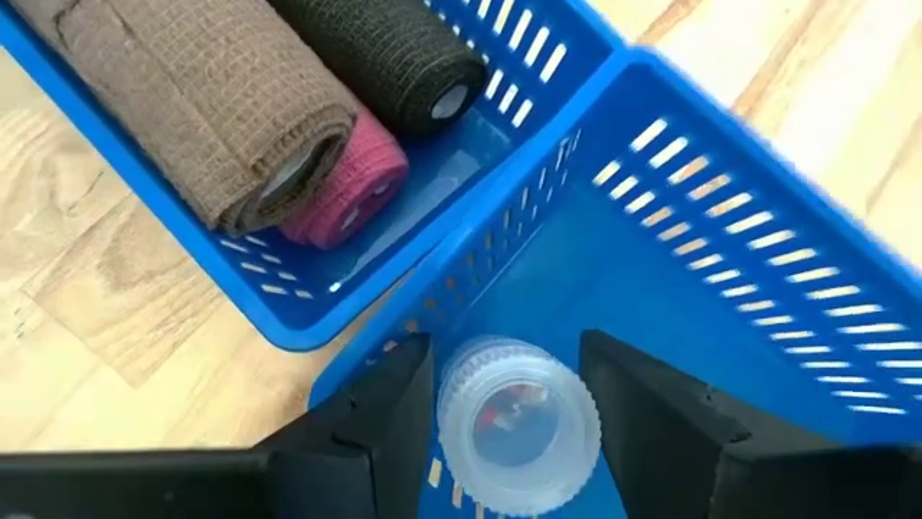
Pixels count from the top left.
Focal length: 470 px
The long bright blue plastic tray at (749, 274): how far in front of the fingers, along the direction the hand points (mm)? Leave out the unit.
51
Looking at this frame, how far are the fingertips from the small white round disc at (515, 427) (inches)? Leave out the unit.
0.7
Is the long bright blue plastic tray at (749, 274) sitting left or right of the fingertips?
right
